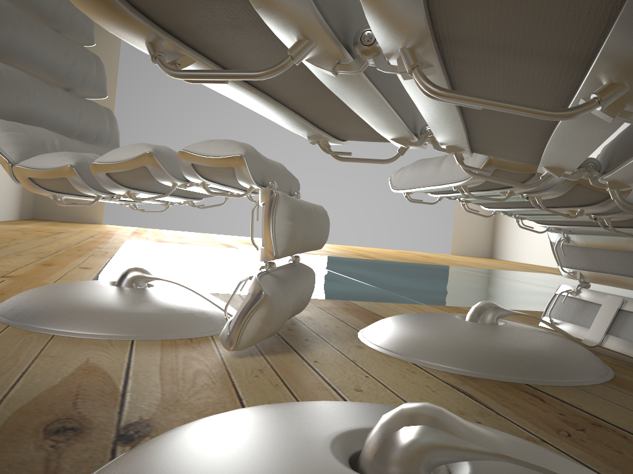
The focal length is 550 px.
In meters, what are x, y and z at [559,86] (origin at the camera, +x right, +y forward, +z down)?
(0.13, 0.30, -0.07)

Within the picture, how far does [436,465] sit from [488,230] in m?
7.76

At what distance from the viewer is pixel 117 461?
19.0 inches

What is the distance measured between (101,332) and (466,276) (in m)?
2.95

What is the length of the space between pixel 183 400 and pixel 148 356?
0.22 metres

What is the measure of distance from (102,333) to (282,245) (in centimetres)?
38

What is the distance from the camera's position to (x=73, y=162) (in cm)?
101

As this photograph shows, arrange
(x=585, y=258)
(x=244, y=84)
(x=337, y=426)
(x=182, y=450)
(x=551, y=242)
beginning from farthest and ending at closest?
(x=551, y=242)
(x=585, y=258)
(x=337, y=426)
(x=182, y=450)
(x=244, y=84)

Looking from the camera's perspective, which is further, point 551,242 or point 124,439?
point 551,242

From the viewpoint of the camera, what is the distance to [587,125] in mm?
335

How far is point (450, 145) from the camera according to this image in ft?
1.86

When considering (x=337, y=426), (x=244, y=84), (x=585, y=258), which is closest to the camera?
(x=244, y=84)

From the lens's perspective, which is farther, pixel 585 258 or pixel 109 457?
pixel 585 258

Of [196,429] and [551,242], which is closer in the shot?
[196,429]

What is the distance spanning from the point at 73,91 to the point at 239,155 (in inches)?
30.6

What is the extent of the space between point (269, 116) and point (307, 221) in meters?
0.52

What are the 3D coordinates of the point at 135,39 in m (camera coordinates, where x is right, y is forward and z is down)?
(-0.11, 0.33, -0.11)

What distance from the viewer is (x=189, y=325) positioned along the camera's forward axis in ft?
3.62

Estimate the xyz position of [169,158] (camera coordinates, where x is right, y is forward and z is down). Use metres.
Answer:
(-0.28, 1.05, -0.12)

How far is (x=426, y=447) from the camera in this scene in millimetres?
412

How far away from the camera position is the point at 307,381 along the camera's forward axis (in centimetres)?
86

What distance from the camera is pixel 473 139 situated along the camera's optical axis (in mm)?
533

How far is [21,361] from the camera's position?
82 cm
